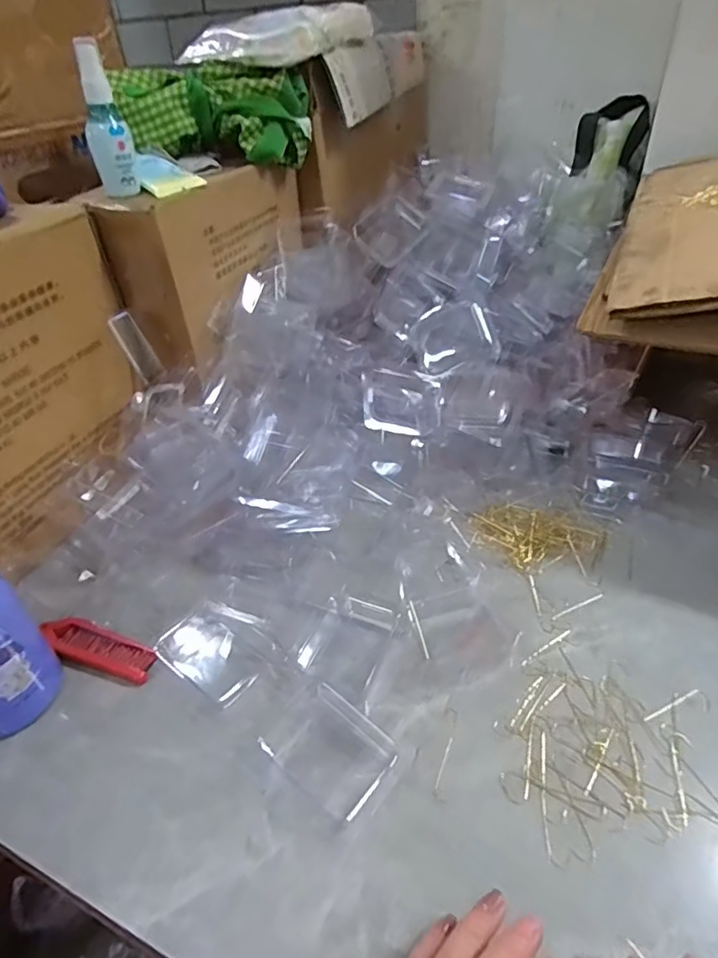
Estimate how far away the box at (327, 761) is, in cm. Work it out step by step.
Edge pixels: (285, 709), (377, 789)
True size ~ 8.2 cm
Apparent size = sqrt((377 - 285)**2 + (789 - 709)**2) = 122 px
Focal length ~ 560 px
Distance from the camera = focal length * true size / apparent size = 560 * 8.2 / 122 = 37.6 cm
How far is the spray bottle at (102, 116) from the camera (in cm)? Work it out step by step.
Edge pixels: (74, 38), (128, 197)
True size ~ 15.3 cm
Apparent size = sqrt((128 - 74)**2 + (197 - 38)**2) = 168 px
Distance from the camera = focal length * true size / apparent size = 560 * 15.3 / 168 = 51.0 cm
